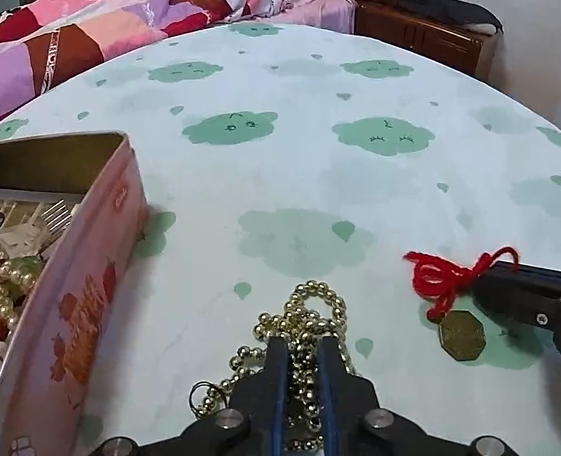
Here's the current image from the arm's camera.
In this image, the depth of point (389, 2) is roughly 1.262 m.
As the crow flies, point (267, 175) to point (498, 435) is 0.177 m.
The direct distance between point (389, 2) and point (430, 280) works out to 1.526 m.
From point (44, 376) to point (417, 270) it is 0.160 m.
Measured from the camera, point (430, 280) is 0.155 m away.
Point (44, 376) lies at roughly 0.093 m from the camera.
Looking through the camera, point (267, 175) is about 0.211 m away.
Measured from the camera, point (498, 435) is 0.102 m away.
